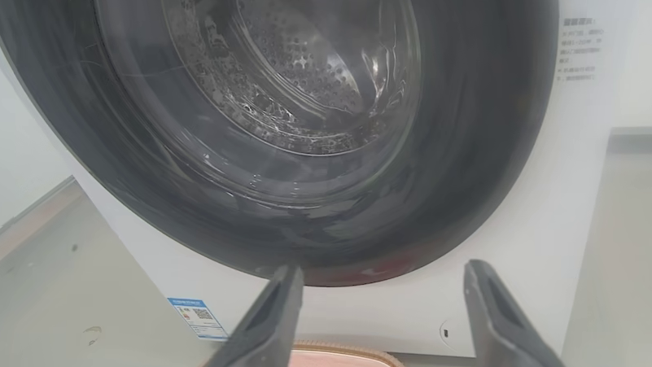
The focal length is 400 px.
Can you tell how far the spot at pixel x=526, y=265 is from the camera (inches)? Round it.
16in

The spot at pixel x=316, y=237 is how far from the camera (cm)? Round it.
46cm

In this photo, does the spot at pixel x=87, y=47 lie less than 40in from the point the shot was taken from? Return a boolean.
True

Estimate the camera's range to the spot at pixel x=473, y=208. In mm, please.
331mm

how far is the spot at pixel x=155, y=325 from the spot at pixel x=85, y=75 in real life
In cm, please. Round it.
55cm

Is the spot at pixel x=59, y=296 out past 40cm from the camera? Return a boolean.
True

